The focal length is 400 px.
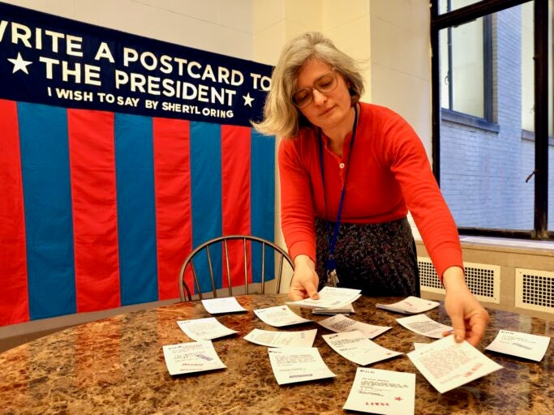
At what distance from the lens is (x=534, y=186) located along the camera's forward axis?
2.78 meters

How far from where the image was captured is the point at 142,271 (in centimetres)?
248

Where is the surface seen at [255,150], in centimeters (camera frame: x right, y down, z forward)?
(-16, -43, 299)

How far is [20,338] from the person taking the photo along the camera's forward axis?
2278 millimetres

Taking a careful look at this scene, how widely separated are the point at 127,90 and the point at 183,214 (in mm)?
834

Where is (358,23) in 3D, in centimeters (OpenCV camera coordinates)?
(60, -136, 293)

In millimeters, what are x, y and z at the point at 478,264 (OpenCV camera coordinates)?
(1279, 362, 2502)

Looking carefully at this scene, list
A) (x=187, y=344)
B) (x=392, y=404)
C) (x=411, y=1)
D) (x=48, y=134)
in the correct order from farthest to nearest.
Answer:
(x=411, y=1)
(x=48, y=134)
(x=187, y=344)
(x=392, y=404)

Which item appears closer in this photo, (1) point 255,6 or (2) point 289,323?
(2) point 289,323

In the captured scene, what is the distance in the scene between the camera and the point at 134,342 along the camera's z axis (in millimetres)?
976

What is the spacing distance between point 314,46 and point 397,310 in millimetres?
802

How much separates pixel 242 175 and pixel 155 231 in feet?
2.45

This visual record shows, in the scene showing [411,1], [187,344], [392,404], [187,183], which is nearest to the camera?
[392,404]

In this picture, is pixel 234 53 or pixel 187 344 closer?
pixel 187 344

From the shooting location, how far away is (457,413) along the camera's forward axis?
0.64m

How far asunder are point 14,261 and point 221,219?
1.22 m

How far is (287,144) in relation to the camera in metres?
1.35

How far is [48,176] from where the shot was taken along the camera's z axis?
7.12 feet

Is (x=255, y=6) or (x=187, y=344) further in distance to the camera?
(x=255, y=6)

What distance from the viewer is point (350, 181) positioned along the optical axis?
1.27 meters

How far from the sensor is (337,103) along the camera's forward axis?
116cm

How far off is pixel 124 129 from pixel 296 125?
1.51m

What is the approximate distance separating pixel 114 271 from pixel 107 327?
1.39 m
